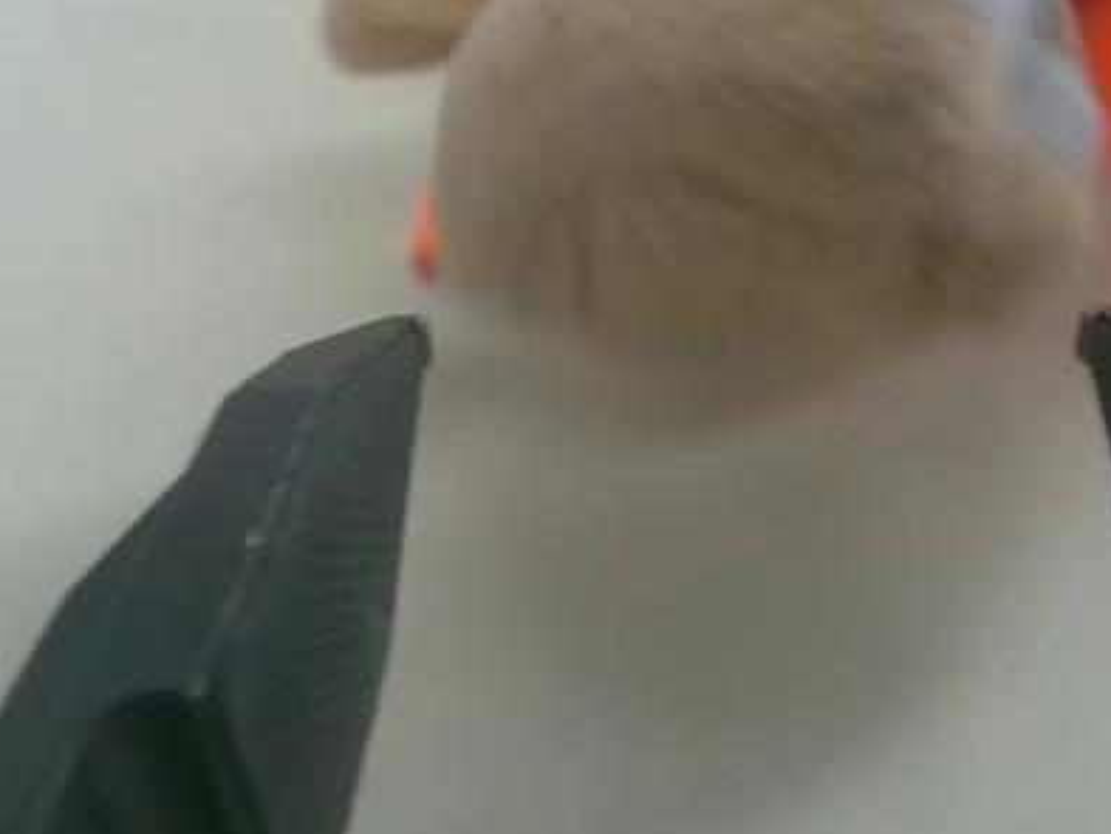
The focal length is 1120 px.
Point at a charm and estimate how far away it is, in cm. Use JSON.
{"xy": [759, 80], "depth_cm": 10.2}
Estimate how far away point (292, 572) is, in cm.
6.6
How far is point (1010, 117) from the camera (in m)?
0.106
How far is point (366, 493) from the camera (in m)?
0.082
